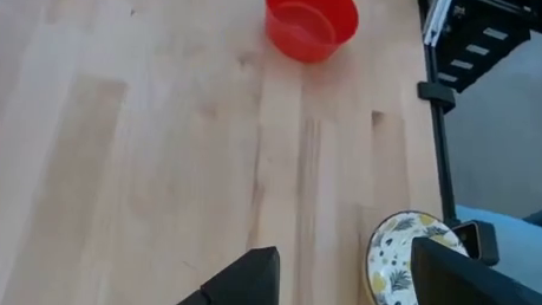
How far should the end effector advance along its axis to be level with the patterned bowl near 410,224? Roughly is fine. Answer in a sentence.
In the gripper's forward direction, the gap from the tips to the patterned bowl near 410,224 measures 26 cm.
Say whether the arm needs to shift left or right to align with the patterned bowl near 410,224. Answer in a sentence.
To reach the patterned bowl near 410,224, the hand has to go right.
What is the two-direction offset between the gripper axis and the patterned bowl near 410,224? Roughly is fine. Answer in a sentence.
To center the patterned bowl near 410,224 on the tool axis, the gripper moves 9 cm to the right and 11 cm down.
